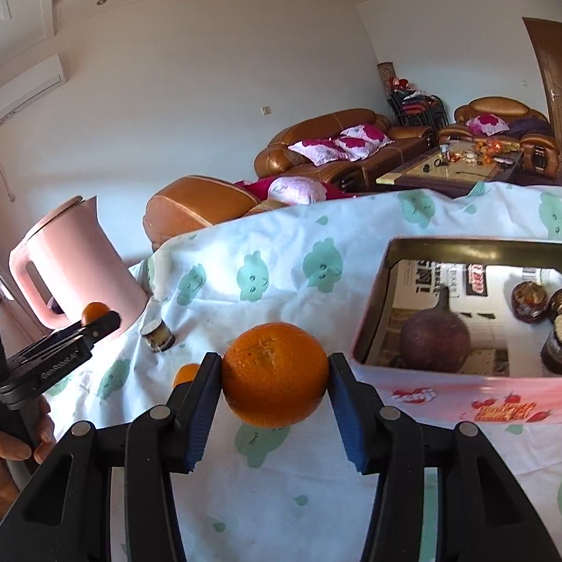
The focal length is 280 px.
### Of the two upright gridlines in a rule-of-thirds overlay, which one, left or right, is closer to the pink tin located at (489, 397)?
right

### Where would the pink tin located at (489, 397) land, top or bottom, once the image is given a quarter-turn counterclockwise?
top

